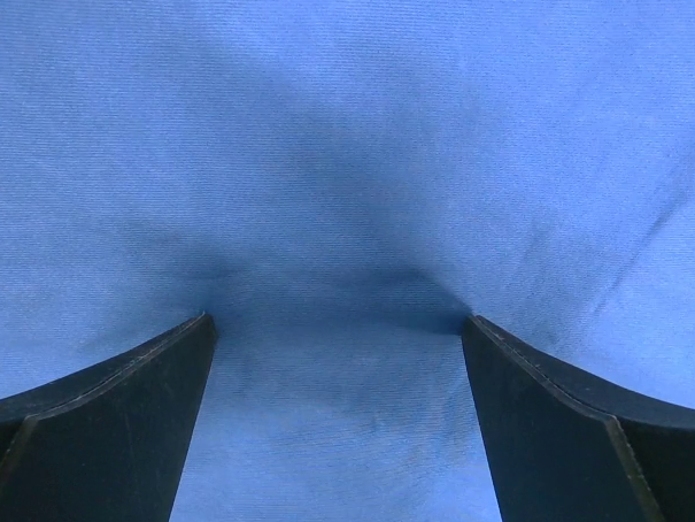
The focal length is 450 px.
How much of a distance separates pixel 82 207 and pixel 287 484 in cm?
12.6

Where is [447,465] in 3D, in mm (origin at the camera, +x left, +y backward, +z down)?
(-40, -176, 81)

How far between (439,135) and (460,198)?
0.020 m

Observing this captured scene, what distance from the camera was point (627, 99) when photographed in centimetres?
13.1

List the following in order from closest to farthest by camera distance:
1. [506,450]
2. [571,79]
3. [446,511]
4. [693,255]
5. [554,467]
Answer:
[554,467]
[506,450]
[571,79]
[693,255]
[446,511]

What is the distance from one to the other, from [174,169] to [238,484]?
0.123 meters

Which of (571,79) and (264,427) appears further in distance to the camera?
(264,427)

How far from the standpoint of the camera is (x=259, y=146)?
0.132 m

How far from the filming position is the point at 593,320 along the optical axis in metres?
0.156

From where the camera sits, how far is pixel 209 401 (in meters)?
0.162

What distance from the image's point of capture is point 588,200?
14.1 centimetres

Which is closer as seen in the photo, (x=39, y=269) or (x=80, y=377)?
(x=80, y=377)

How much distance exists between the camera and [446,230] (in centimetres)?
14.3

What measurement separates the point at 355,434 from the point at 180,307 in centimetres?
7.9

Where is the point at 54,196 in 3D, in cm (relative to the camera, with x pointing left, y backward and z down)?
(8.8, -13.5, -1.9)

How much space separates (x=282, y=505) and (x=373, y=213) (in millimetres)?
126

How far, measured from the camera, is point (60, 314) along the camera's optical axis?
14.8cm

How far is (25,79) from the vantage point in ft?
0.408

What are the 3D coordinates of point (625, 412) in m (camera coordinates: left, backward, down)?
(-0.044, -0.070, 0.024)

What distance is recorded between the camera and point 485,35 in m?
0.124

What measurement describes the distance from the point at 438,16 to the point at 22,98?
11.7cm

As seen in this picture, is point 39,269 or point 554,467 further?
point 39,269

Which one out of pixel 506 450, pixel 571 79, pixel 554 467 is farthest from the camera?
pixel 571 79
